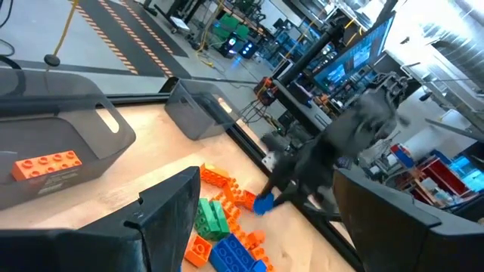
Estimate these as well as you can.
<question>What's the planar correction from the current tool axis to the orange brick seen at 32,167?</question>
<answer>Left 26.3 centimeters / down 7.6 centimeters.</answer>
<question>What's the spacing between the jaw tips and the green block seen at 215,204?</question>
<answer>About 36.3 centimeters.</answer>
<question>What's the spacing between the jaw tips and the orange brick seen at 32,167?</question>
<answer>About 31.9 centimeters.</answer>
